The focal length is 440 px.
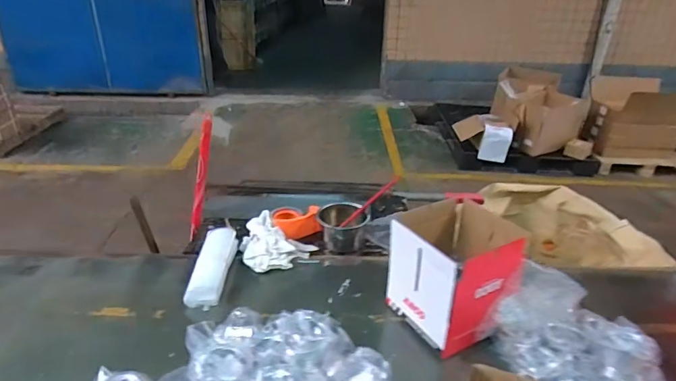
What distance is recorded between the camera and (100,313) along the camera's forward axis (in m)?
0.85

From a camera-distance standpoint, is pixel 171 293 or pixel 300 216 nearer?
pixel 171 293

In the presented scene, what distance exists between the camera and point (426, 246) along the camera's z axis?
74.5 centimetres

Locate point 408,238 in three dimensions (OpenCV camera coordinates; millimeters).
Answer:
(125, 86, 780)

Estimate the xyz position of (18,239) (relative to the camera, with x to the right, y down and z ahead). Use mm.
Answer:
(-1399, 214, 1919)

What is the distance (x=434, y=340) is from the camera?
0.78m

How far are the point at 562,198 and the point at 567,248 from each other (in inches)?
7.81

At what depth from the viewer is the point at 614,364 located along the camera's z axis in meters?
0.70

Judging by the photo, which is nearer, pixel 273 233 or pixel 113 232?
pixel 273 233

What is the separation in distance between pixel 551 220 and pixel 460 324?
869 millimetres

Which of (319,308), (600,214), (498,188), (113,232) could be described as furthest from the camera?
(113,232)

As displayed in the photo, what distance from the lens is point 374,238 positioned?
1132 mm

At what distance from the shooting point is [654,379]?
0.68 metres

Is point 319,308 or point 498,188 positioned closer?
point 319,308

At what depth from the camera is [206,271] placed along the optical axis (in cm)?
93.1

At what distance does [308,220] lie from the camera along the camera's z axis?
44.73 inches

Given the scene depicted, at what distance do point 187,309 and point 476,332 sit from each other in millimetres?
562

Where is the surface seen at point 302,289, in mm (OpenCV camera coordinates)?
(-75, 209, 925)

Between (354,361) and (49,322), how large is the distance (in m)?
0.60

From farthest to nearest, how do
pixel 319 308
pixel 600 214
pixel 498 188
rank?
pixel 498 188, pixel 600 214, pixel 319 308

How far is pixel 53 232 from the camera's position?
2065mm

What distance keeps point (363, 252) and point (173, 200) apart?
1.82 metres

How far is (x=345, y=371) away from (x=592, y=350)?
1.408 feet
